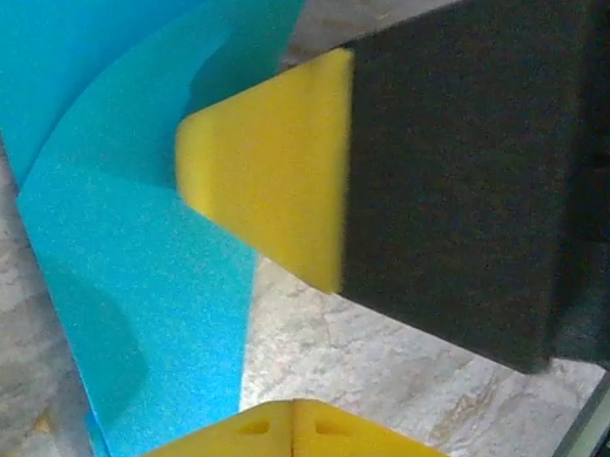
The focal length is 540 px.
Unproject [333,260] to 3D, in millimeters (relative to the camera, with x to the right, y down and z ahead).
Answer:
(4, 5, 78)

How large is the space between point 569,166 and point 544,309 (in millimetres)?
20

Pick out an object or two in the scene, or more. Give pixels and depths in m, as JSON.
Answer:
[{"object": "paper", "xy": [110, 174], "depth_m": 0.096}]

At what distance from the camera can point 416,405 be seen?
183 millimetres

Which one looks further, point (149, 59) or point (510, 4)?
point (149, 59)

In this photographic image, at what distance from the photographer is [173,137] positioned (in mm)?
103

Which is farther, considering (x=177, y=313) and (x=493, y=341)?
(x=177, y=313)

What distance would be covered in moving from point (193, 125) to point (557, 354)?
0.070 meters

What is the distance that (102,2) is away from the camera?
91mm

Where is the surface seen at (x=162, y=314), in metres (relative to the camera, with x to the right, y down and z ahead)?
(-0.029, 0.017, 0.107)

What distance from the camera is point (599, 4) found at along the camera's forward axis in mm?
73

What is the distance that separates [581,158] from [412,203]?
1.00 inches

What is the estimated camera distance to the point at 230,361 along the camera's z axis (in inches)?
4.73

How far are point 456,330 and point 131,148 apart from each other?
6.4 centimetres

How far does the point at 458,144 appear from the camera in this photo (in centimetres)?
7.3

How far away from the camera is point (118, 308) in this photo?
100 millimetres

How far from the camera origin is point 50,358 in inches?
3.61
